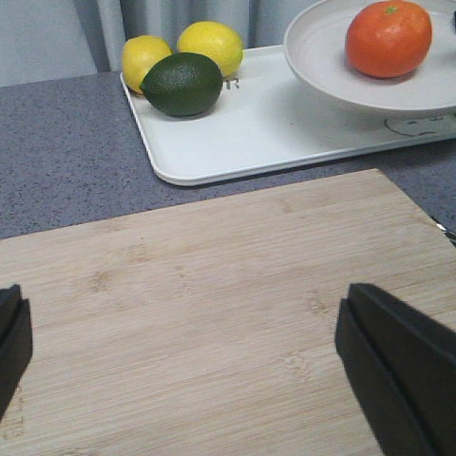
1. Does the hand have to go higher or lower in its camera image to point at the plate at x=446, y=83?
up
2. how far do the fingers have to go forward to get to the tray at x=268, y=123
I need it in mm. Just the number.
381
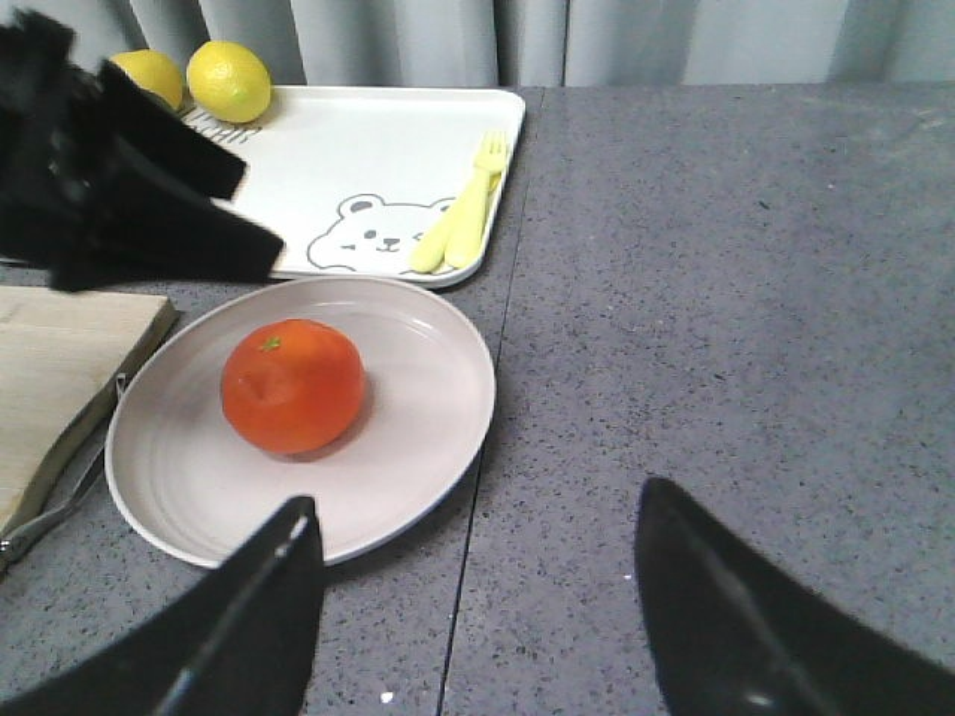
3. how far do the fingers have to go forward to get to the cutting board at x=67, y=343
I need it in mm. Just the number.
323
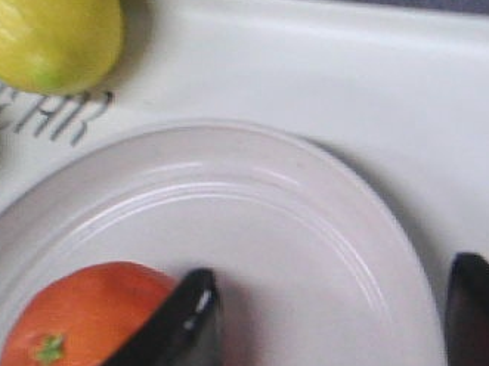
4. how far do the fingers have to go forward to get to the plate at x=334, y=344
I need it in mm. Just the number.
104
